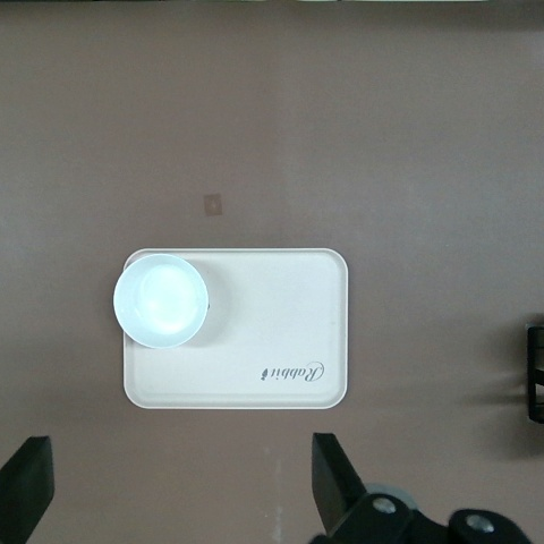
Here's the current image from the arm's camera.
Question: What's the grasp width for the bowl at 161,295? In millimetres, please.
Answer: 120 millimetres wide.

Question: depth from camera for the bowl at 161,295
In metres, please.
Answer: It's 0.590 metres away.

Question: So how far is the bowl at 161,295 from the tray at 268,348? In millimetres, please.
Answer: Looks like 163 millimetres.

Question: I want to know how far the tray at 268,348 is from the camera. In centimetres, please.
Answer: Roughly 60.5 centimetres.

